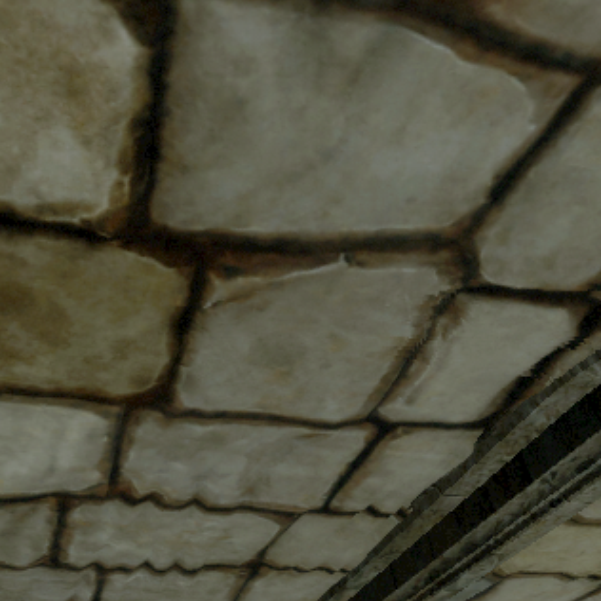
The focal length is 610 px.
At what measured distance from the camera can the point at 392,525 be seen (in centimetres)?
143

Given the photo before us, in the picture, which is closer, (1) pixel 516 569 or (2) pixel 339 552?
(2) pixel 339 552

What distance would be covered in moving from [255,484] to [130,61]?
2.97ft

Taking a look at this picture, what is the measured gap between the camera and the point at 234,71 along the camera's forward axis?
0.55 m

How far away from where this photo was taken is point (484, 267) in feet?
2.61

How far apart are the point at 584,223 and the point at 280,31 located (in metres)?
0.45

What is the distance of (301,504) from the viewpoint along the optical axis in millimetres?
1285

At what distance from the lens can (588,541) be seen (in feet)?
5.43

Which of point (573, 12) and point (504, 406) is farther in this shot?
point (504, 406)

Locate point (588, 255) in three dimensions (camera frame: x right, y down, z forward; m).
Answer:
(0.36, -0.06, 0.81)

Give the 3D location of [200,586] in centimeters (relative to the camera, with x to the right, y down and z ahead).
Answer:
(-27, 74, 163)

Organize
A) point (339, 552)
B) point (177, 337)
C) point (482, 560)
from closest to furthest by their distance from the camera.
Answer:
point (177, 337) → point (339, 552) → point (482, 560)

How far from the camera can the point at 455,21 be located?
21.5 inches

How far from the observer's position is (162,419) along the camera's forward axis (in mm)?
986

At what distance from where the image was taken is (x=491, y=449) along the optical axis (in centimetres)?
116

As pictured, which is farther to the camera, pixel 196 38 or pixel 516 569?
pixel 516 569

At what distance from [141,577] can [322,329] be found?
1.05 meters

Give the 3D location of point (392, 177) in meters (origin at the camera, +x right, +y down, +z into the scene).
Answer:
(0.10, -0.14, 0.67)

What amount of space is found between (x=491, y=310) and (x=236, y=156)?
1.47 feet

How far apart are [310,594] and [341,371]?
108cm

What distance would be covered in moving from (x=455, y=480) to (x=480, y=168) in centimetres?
76

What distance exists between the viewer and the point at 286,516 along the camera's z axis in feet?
4.32

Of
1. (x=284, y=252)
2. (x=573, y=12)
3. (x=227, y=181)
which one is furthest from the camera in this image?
(x=284, y=252)
